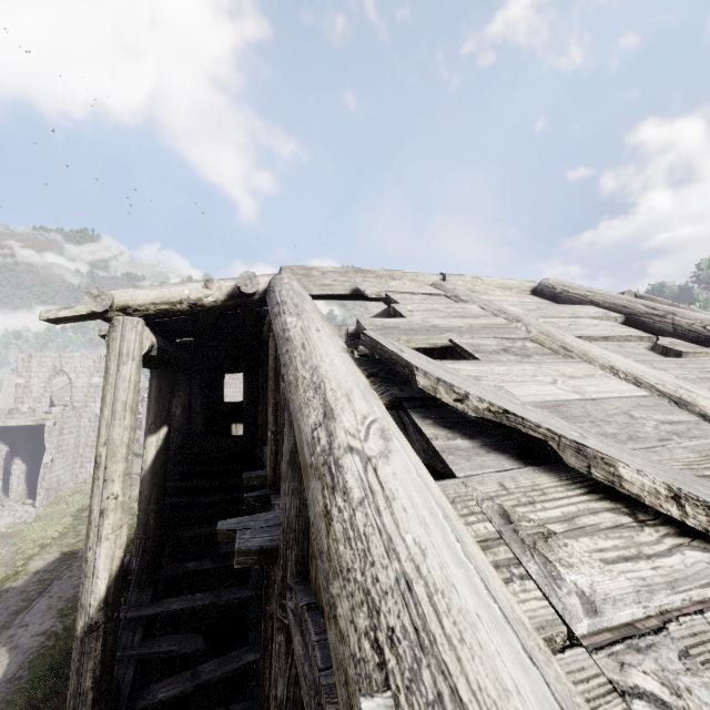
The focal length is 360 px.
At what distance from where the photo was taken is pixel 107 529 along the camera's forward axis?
4316 millimetres

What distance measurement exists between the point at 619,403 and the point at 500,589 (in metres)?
2.06

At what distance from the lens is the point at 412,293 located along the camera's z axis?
203 inches

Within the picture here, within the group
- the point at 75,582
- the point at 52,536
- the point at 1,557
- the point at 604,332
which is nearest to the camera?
the point at 604,332

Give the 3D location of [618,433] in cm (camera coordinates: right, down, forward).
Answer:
(152, 45, 204)

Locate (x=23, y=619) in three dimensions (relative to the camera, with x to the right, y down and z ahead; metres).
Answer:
(-12.82, 10.24, 13.74)

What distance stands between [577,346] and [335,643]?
3310 mm

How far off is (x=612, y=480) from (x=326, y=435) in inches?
47.1

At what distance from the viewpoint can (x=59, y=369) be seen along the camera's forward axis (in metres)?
29.7

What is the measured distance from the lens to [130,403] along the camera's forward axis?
462 cm

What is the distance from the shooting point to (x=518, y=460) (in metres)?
1.67

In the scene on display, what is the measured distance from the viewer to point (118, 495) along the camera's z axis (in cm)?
442

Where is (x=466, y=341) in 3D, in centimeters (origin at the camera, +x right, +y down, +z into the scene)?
(108, -13, 345)

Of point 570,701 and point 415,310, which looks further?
point 415,310

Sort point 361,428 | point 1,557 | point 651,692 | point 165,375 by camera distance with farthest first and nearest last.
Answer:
point 1,557, point 165,375, point 361,428, point 651,692

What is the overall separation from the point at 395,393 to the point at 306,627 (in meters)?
1.32

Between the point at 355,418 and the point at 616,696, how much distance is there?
1152 millimetres

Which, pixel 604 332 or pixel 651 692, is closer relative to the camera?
pixel 651 692

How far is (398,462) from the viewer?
1388mm

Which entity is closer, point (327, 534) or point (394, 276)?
point (327, 534)

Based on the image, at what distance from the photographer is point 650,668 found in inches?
35.1

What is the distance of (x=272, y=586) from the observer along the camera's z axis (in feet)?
14.8

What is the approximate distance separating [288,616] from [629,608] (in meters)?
1.97
